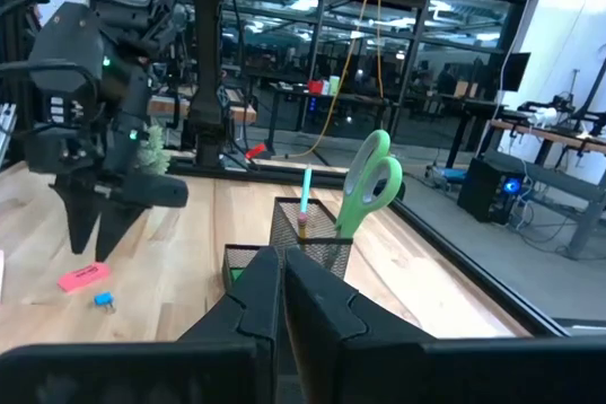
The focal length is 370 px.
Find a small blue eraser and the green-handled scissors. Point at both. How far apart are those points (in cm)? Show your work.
Small blue eraser: at (103, 298), depth ~ 35.5 cm
Green-handled scissors: at (374, 163), depth ~ 30.6 cm
Gap across the image ~ 27.7 cm
Depth gap = 35.5 - 30.6 = 4.9 cm
Total distance = sqrt(gap across the image**2 + depth gap**2) = sqrt(27.7**2 + 4.9**2) = 28.1 cm
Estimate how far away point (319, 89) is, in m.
3.54
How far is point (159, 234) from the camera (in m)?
0.50
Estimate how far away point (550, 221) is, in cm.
336.2
